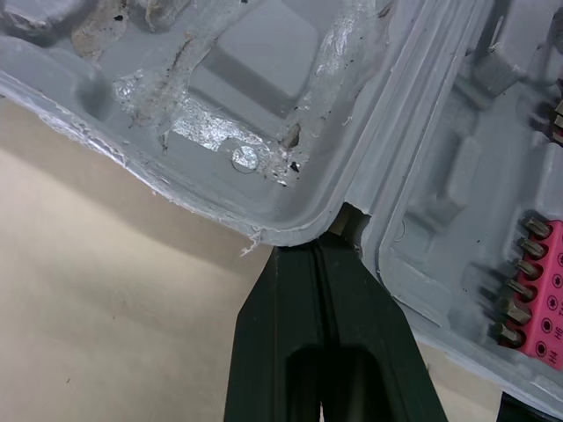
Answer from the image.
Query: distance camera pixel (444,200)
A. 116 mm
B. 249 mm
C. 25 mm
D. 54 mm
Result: A.
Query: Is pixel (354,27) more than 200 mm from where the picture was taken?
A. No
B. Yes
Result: A.
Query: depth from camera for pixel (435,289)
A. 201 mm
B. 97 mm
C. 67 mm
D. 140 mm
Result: B.
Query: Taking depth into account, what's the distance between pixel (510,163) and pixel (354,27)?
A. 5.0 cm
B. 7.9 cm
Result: B.
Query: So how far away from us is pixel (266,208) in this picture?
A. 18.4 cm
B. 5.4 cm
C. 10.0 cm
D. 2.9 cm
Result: C.
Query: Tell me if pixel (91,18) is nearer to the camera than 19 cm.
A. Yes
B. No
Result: A.
